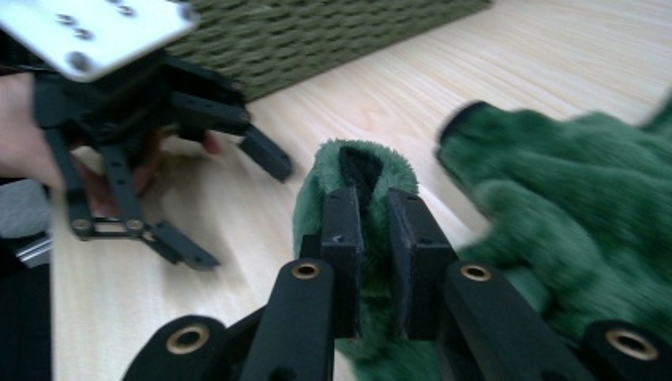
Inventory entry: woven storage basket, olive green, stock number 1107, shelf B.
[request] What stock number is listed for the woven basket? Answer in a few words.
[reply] 1107
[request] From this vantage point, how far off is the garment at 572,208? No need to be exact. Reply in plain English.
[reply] It's about 15 cm away.
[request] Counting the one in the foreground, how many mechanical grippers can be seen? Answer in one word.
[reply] Two
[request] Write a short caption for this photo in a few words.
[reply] Handling fuzzy green fabric on a table
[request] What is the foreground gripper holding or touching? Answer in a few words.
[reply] Fuzzy green fabric
